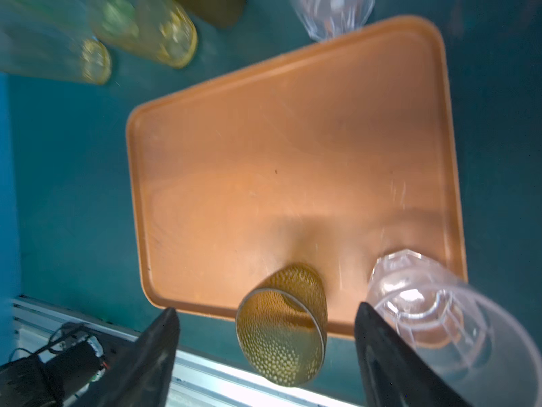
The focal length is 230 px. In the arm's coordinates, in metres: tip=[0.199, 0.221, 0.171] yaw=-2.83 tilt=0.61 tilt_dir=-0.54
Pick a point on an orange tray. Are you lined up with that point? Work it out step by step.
Orange tray: pixel (296, 160)
Spot straight below the gripper: (322, 234)
Gap right in the picture ~ -0.028 m
Gap up in the picture ~ 0.073 m
Picture right, in the arm's axes = (cos(yaw), sin(yaw)) = (cos(-2.83), sin(-2.83)) = (-0.952, -0.307)
Picture up, in the arm's axes = (-sin(yaw), cos(yaw)) = (0.307, -0.952)
Move = gap right * picture right + gap up * picture up = -0.028 * (-0.952, -0.307) + 0.073 * (0.307, -0.952) = (0.049, -0.061) m
Goal = tip + move = (0.199, 0.221) + (0.049, -0.061) = (0.248, 0.160) m
Distance to move = sqrt(0.049**2 + (-0.061)**2) = 0.078 m
Lined up (within 0.02 m)? 0.078 >= 0.02, so no
